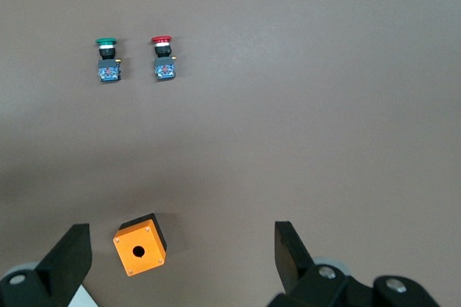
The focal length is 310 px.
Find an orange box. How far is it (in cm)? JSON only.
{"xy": [139, 242], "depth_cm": 57.6}
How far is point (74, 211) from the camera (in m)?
0.631
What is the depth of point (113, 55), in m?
0.591
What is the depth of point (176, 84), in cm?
61.0
